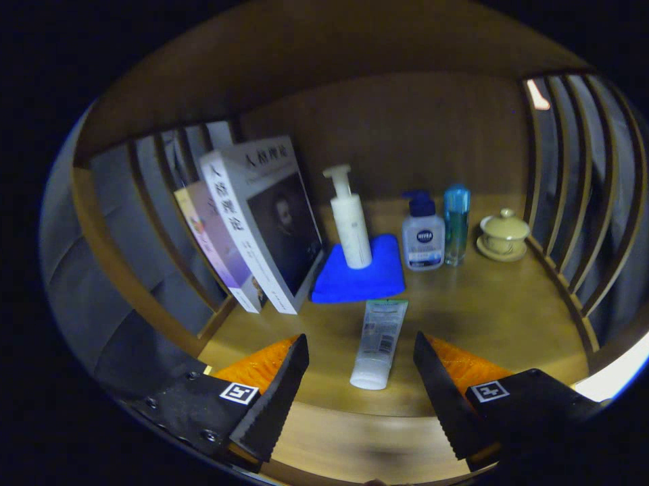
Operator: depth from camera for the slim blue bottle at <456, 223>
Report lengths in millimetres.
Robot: It's about 257 mm away.
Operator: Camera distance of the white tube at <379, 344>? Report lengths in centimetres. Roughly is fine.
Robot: Roughly 19 cm.
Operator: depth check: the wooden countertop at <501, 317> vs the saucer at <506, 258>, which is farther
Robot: The saucer is deeper.
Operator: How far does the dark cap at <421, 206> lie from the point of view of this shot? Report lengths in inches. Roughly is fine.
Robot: The depth is 10 in.
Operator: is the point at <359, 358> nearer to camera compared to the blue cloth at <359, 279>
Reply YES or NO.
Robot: YES
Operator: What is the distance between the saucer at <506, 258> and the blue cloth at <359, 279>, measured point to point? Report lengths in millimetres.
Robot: Somewhere around 232 mm.
